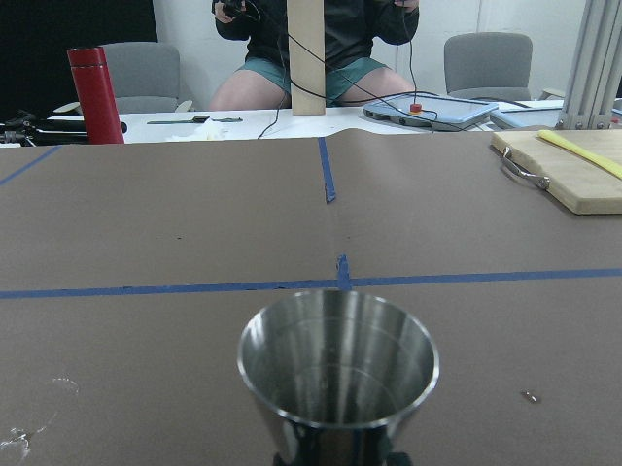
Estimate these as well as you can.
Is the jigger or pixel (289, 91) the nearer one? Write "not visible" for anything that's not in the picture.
the jigger
